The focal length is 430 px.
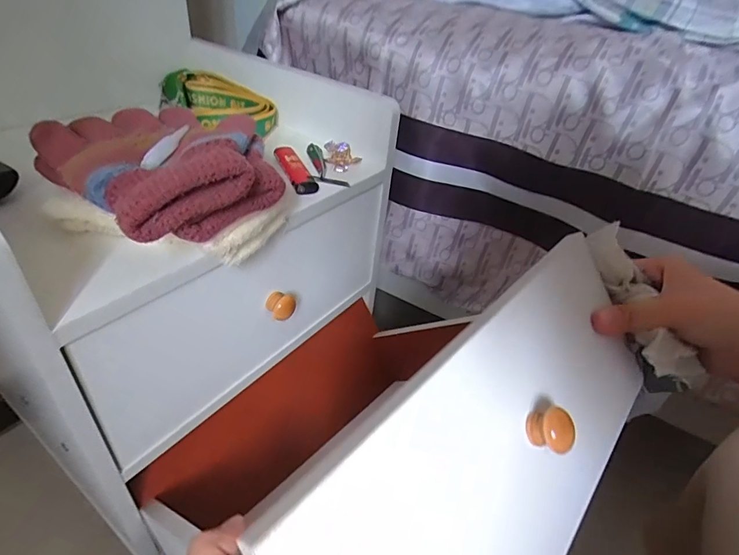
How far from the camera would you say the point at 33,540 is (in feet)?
1.66

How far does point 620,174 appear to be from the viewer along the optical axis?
0.40m

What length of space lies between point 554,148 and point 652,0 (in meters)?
0.28

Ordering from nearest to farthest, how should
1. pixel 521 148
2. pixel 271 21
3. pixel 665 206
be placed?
pixel 665 206, pixel 521 148, pixel 271 21

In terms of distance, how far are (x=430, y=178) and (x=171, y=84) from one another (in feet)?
1.00

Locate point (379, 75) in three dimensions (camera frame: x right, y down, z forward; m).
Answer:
(0.011, -0.220, 0.474)

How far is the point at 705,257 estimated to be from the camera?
0.40 m

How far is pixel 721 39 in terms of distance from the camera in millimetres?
536

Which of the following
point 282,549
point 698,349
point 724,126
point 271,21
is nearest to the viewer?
point 282,549

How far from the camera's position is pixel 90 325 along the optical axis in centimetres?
23.6

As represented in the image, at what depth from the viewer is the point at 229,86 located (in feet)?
1.58

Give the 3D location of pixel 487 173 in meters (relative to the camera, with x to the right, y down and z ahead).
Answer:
(0.127, -0.112, 0.469)

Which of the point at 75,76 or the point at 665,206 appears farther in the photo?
the point at 75,76

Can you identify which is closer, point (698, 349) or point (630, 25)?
point (698, 349)

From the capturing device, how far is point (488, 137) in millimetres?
451

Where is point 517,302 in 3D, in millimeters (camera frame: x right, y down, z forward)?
(85, 14, 249)

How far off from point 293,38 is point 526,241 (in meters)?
0.37

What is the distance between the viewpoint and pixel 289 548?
13.9 centimetres

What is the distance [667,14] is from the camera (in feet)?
1.74

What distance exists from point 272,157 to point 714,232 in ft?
1.33

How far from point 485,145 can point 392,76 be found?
12.5 centimetres

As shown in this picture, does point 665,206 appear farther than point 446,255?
No

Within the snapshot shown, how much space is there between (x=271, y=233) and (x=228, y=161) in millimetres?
84
